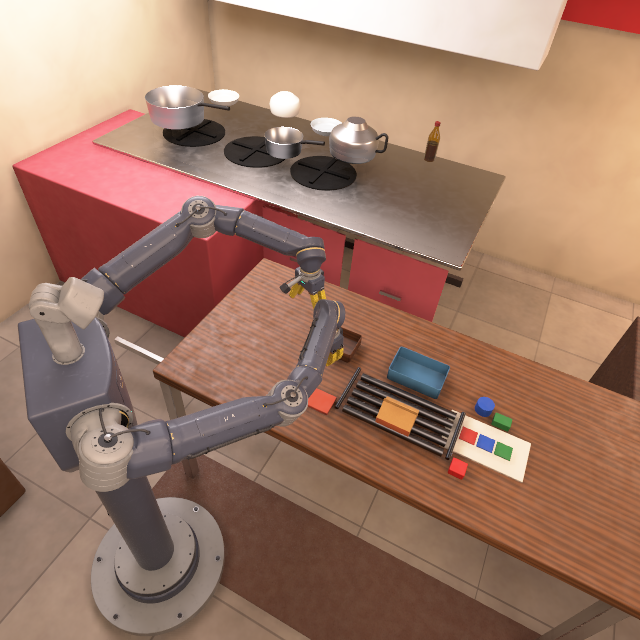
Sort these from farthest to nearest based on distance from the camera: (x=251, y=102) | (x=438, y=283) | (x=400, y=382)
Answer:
(x=251, y=102) → (x=438, y=283) → (x=400, y=382)

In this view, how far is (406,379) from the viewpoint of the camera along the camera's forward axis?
176.9 cm

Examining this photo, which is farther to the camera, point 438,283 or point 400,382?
point 438,283

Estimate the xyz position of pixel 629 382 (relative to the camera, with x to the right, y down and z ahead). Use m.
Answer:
(1.335, 0.270, 2.096)

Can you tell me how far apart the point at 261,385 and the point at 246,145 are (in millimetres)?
1728

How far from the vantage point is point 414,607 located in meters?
2.020

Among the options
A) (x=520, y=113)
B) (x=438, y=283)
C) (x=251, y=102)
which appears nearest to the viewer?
(x=438, y=283)

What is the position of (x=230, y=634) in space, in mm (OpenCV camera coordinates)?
(-353, 1240, 1917)

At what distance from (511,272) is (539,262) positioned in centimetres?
21.4

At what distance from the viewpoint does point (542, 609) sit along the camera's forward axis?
6.730 feet

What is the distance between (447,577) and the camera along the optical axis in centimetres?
211.6

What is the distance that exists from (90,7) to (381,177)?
190.3cm

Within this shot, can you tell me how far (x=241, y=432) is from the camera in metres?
1.171

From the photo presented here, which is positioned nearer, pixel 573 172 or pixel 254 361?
pixel 254 361

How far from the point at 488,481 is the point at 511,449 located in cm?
15.0

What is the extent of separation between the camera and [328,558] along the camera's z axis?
2.134 m

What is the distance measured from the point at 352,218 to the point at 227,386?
1.161 metres

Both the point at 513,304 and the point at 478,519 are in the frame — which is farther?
the point at 513,304

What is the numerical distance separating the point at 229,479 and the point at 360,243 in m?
1.337

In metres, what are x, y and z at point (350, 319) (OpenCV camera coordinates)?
(0.127, -0.002, 2.029)

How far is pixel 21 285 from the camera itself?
301.0 cm

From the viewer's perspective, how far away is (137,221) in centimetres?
246.7

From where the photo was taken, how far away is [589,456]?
5.394 feet
